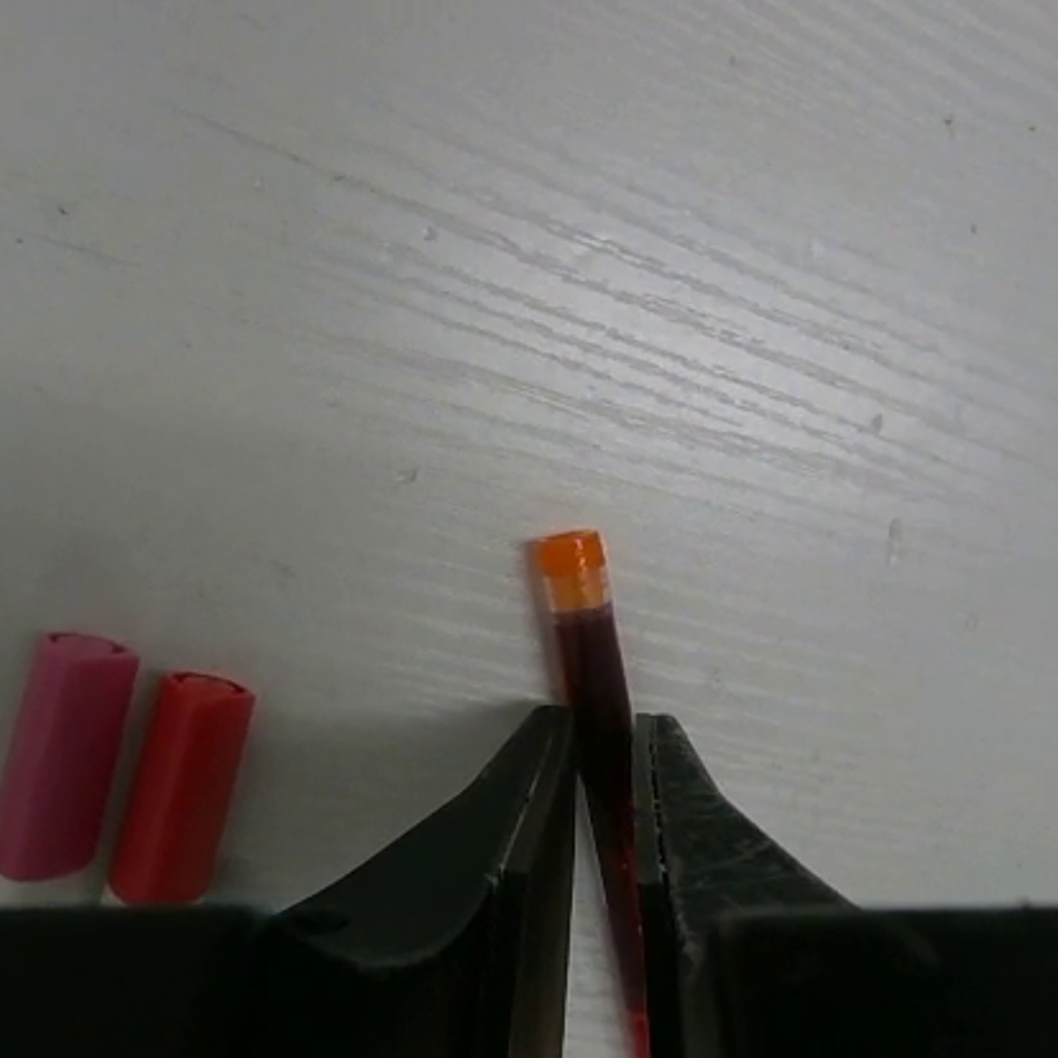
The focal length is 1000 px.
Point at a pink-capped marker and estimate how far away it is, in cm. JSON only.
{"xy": [83, 678], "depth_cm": 12.5}
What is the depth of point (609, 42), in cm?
13.9
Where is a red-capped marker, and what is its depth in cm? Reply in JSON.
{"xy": [172, 826], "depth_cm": 13.0}
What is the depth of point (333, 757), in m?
0.144
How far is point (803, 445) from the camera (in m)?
0.156
